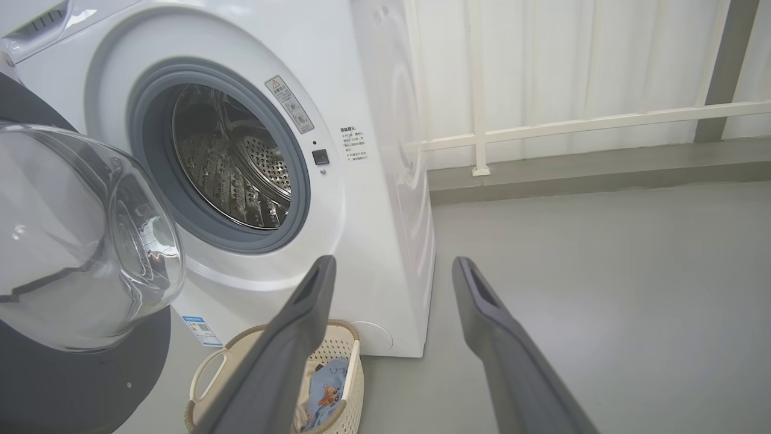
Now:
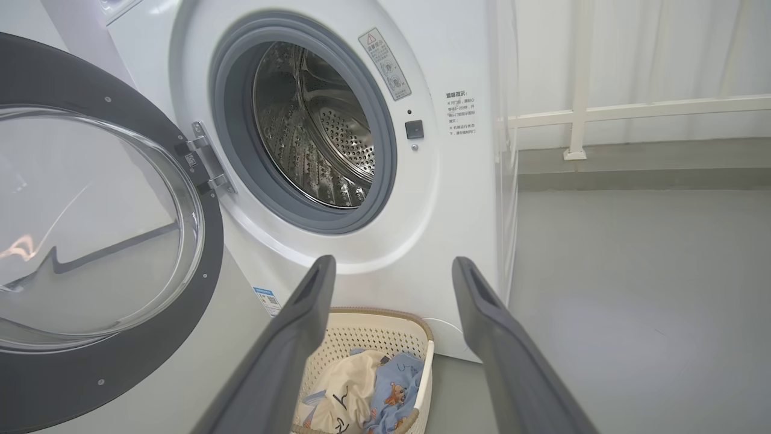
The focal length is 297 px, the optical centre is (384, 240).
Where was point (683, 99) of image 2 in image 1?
[561, 121]
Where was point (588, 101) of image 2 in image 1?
[488, 125]
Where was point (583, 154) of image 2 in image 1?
[487, 170]
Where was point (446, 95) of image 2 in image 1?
[340, 130]
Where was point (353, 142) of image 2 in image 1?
[279, 167]
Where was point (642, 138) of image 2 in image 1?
[534, 155]
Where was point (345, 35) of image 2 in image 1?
[253, 80]
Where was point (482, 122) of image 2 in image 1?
[371, 150]
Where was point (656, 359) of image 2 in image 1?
[546, 334]
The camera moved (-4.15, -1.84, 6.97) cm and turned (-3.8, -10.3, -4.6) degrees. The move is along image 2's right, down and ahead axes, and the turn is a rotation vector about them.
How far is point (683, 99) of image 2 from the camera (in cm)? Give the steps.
Match in image 1: (561, 121)
Lens distortion: too large to triangulate
Estimated depth ~ 95.0 cm
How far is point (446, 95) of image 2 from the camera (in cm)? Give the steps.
Match in image 1: (340, 130)
Lens distortion: small
Corrected for the turn = (340, 130) rotated by (3.8, 10.3, 4.6) degrees = (403, 107)
Parallax in x = 403 - 446 = -43 px
Pixels from centre = 403 - 384 = 19 px
Depth = (focal length * move right - pixels from centre * move ahead) / parallax = (297 * (-4.15) - 19 * 6.97) / (-43) = (-1232.55 - 132.43) / (-43) = -1364.98 / (-43) = 31.7 cm
